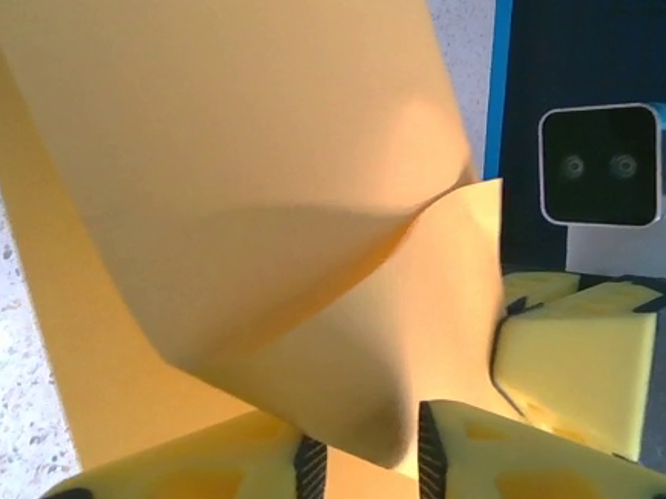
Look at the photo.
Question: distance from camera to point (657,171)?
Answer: About 18.1 centimetres.

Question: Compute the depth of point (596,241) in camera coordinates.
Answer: 20.0 centimetres from the camera.

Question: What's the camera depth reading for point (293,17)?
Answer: 9.8 centimetres.

